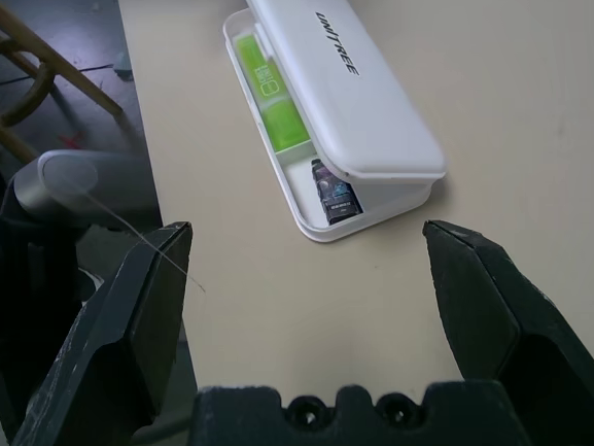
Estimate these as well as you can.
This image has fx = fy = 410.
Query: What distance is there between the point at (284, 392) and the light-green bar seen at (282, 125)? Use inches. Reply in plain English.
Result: I'd say 6.4 in.
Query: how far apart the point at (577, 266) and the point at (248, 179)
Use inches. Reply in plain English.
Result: 7.7 in
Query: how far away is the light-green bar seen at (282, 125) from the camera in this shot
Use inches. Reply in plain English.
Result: Maybe 10.4 in.
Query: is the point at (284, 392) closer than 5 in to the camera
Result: No.
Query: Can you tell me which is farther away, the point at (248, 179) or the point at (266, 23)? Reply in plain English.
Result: The point at (248, 179), I'd say.
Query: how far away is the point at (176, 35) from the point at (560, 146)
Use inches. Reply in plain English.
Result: My estimate is 11.6 in.
